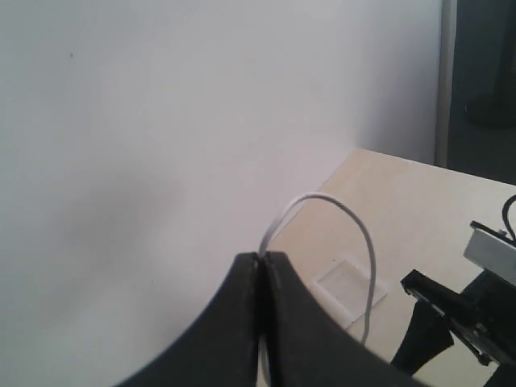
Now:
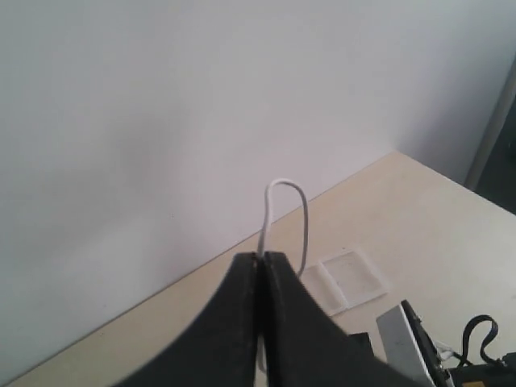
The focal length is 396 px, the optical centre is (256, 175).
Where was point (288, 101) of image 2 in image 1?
[235, 133]
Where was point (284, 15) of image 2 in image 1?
[205, 55]
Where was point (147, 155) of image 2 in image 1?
[105, 227]
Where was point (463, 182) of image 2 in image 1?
[432, 162]
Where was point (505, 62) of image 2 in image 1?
[433, 40]
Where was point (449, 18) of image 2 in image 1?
[367, 16]
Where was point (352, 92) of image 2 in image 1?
[296, 107]
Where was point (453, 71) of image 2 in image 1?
[387, 62]
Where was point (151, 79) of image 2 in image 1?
[86, 152]
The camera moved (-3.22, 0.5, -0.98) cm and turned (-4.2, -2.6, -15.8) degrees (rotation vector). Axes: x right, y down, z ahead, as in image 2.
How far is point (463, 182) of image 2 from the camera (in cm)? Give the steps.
Match in image 1: (432, 162)
Lens distortion: small
With the camera's turn undone = (432, 162) rotated by (4.2, 2.6, 15.8) degrees = (455, 185)
Parallax in x = 455 - 463 = -8 px, too small to triangulate
Estimated depth ≈ 162.7 cm
